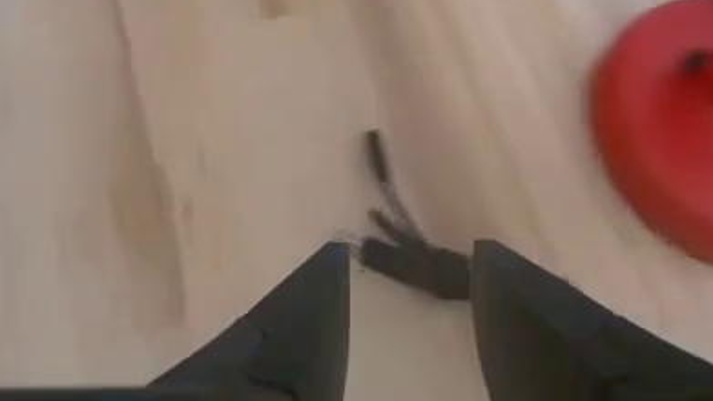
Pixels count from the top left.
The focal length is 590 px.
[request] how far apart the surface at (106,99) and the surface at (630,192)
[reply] A string stretched from the surface at (106,99) to the surface at (630,192) would measure 25.5 centimeters.
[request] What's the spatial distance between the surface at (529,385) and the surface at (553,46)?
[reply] The distance separating the surface at (529,385) and the surface at (553,46) is roughly 27.4 centimeters.
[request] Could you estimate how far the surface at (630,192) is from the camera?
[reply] The range from the camera to the surface at (630,192) is 28.5 centimeters.
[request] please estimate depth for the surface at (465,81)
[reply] Looking through the camera, the surface at (465,81) is about 30.4 centimeters away.
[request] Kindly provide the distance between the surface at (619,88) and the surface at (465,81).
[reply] The surface at (619,88) and the surface at (465,81) are 7.5 centimeters apart.
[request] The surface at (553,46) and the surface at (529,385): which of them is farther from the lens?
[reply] Given the surface at (553,46) and the surface at (529,385), the farther one from the lens is the surface at (553,46).
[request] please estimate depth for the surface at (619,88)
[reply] The camera's distance to the surface at (619,88) comes out to 28.6 centimeters.
